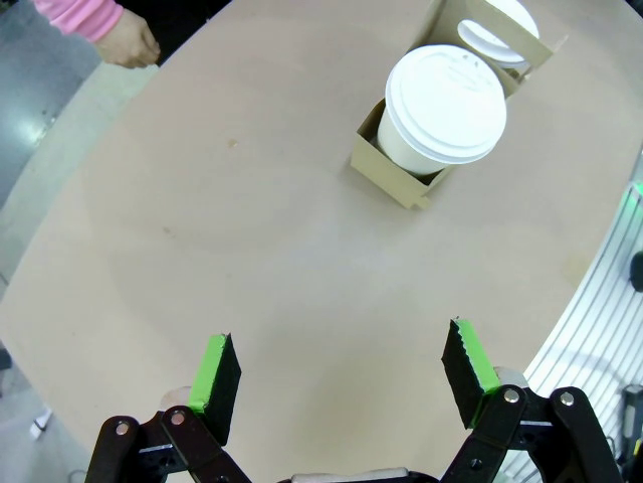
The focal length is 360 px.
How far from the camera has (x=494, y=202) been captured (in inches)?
15.67

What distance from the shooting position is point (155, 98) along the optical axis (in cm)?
41.9

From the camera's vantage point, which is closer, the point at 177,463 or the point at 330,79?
the point at 177,463

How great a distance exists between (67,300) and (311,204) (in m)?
0.343

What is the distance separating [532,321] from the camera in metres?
0.384

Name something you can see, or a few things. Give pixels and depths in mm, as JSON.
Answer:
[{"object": "carrier", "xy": [393, 167], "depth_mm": 315}]

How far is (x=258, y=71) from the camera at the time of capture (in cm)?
41.9

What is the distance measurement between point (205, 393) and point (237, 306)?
11.70 inches

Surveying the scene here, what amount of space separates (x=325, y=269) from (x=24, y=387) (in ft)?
5.961

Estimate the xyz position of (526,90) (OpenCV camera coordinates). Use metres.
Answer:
(0.282, -0.215, 0.412)

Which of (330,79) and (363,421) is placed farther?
(330,79)

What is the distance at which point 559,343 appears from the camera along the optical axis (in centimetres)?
51.0

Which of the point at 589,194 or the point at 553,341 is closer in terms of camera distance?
the point at 589,194

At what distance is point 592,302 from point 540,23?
0.479 metres

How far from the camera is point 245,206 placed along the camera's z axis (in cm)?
40.2

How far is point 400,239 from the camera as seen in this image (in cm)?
39.6

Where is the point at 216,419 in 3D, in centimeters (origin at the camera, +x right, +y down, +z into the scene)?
(-3.2, 5.3, 10.1)

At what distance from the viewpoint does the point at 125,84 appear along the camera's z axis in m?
1.360
